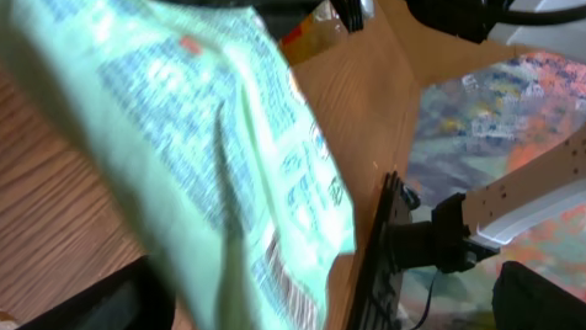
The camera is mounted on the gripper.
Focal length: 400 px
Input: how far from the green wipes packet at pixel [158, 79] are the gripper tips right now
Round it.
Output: My estimate: 6 cm.
